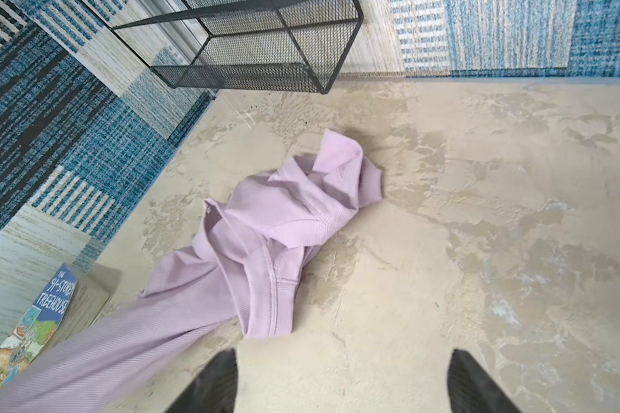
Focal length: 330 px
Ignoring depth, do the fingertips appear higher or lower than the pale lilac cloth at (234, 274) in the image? lower
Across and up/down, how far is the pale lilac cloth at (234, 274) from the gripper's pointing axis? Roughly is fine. 104 millimetres left / 136 millimetres down
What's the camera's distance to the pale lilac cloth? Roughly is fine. 332 millimetres
